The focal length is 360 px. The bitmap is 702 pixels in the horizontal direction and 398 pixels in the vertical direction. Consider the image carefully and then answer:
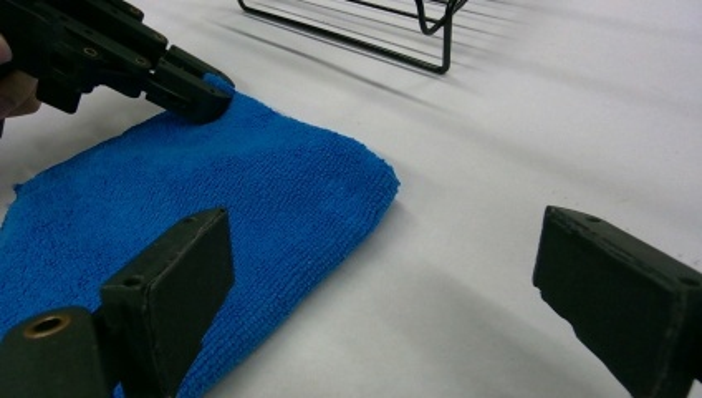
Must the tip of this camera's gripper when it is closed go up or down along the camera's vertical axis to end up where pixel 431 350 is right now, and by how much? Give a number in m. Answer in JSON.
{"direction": "down", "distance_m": 0.047}

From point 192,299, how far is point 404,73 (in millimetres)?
188

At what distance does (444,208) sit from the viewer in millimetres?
160

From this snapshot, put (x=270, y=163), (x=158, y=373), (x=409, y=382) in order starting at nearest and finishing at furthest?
(x=158, y=373) < (x=409, y=382) < (x=270, y=163)

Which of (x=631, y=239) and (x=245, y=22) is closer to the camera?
(x=631, y=239)

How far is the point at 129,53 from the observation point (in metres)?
0.179

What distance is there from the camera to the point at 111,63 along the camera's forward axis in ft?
0.573

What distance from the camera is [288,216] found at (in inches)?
6.23

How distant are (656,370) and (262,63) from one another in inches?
10.12

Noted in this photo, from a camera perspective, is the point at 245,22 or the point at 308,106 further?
the point at 245,22

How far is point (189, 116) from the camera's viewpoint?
0.204 m

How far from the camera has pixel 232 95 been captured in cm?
21.2

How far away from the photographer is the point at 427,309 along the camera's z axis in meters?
0.136

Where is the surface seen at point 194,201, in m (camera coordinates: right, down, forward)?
(-0.074, 0.001, 0.169)

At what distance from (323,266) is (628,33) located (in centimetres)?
22.0

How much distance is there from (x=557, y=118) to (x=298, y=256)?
143 millimetres

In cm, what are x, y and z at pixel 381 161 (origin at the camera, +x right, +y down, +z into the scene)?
(1.4, -1.7, 16.3)

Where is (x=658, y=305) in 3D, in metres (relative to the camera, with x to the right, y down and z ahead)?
(0.052, 0.018, 0.060)

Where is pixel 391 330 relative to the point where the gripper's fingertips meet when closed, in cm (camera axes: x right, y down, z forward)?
(0.6, 4.2, 2.1)

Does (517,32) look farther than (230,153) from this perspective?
Yes

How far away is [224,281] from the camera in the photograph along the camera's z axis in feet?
0.288

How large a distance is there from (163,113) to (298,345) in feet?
0.544

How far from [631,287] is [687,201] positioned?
0.115 meters

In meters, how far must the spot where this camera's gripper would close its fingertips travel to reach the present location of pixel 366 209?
0.042

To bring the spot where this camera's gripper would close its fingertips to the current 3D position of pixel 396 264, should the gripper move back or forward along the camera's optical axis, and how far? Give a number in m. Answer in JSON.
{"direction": "forward", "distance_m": 0.036}

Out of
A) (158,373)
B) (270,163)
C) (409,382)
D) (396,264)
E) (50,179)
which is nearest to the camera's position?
(158,373)

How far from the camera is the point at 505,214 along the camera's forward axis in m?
0.153
